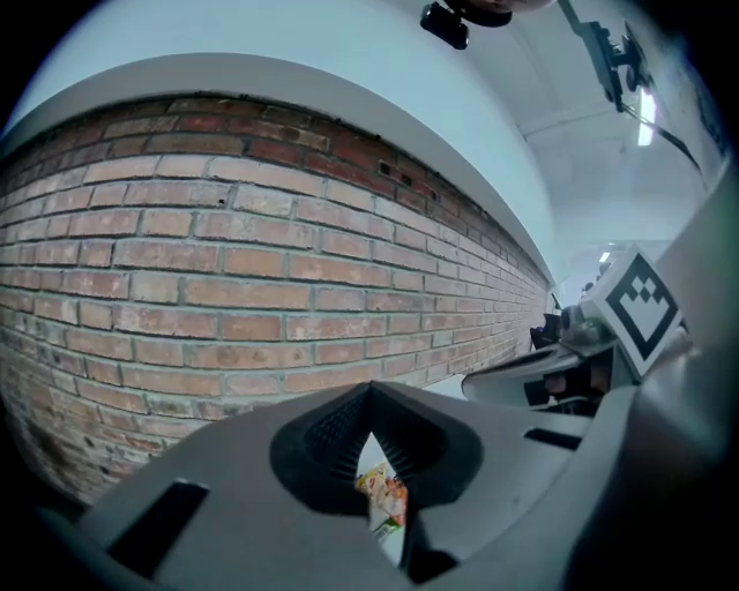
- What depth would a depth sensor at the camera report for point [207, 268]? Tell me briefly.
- 9.3 inches.
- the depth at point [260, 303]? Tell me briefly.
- It's 11.3 inches away.
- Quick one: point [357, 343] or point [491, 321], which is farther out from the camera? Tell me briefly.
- That's point [491, 321].
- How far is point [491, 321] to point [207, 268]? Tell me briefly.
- My estimate is 41.5 inches.
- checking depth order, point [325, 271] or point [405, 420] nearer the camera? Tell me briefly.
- Point [405, 420], I think.
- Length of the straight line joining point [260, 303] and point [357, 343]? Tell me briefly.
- Somewhere around 8.7 inches.
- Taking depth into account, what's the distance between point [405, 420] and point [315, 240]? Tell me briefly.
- That's roughly 13.2 inches.
